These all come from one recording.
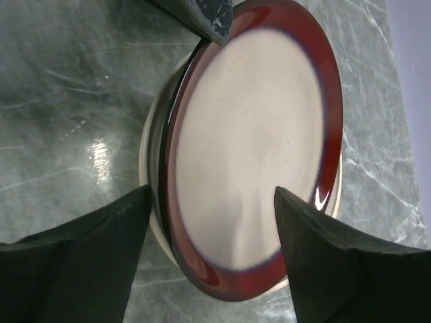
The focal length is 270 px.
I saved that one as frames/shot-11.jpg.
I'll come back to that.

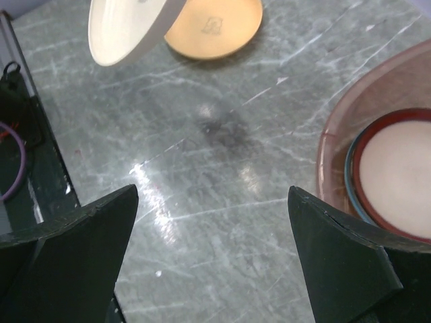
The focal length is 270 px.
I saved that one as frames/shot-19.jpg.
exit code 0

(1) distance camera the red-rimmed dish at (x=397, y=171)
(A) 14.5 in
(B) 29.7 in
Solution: (A)
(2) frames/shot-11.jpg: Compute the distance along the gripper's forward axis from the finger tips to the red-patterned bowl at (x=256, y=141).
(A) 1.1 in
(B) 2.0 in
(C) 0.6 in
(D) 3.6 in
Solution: (B)
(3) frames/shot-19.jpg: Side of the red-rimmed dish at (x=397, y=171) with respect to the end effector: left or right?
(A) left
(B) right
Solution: (B)
